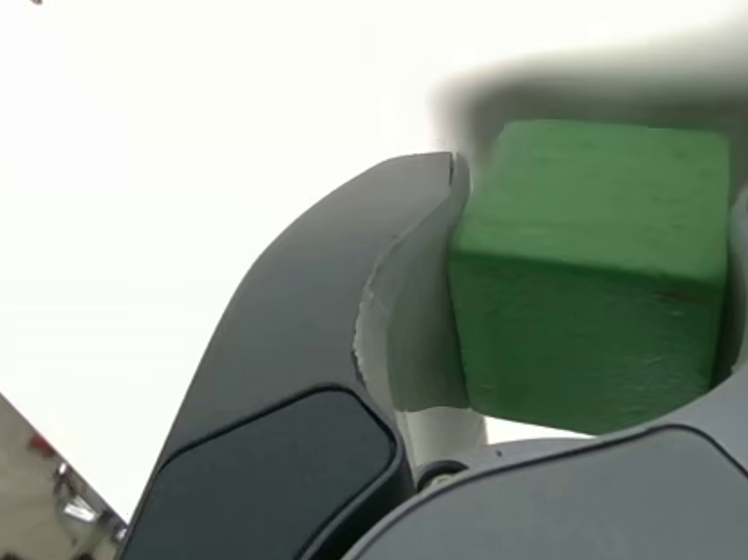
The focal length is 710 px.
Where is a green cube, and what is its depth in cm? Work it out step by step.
Position in the image: (593, 271)
Opposite edges: (449, 268), (725, 287)
Span in the image = √((725 − 449)² + (287 − 268)²) = 277 px
Real span ≈ 3.8 cm
Depth = focal length × real span / span in the image = 710 × 3.8 / 277 = 9.7 cm
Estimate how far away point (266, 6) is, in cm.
15.3
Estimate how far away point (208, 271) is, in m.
0.224
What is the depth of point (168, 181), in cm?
20.3
